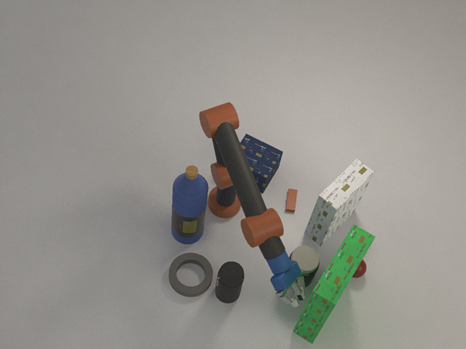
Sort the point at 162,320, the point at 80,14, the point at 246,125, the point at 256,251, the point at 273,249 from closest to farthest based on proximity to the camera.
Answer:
the point at 273,249 < the point at 162,320 < the point at 256,251 < the point at 246,125 < the point at 80,14

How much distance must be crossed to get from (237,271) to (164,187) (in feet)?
1.26

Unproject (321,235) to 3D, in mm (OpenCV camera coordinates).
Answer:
(238, 163, 1896)

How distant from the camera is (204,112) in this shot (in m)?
1.74

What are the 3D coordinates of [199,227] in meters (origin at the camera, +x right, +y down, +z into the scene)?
(-0.087, 0.138, 1.848)

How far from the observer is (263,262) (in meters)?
1.90

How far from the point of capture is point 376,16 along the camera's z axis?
7.926ft

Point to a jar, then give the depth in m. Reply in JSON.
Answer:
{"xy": [229, 282], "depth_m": 1.721}

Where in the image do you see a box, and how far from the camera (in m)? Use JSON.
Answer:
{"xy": [338, 201], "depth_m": 1.772}

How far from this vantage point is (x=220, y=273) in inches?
68.17

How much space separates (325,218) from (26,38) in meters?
1.12

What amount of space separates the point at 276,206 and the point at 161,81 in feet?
1.80

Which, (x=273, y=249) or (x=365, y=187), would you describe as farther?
(x=365, y=187)

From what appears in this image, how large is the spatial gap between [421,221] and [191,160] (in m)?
0.68

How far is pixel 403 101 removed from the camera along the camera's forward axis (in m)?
2.23

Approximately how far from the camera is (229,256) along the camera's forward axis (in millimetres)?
1900

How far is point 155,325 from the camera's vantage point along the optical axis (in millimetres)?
1783

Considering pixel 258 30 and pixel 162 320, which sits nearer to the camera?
pixel 162 320

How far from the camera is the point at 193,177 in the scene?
1665 mm
